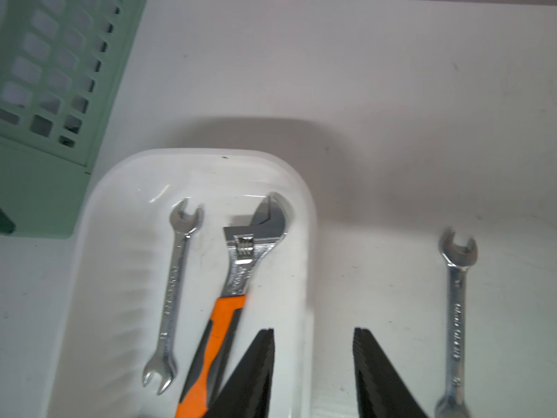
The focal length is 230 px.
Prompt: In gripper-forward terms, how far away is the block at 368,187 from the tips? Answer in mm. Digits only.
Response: not in the image

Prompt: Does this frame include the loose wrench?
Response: yes

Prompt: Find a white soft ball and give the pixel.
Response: not in this picture

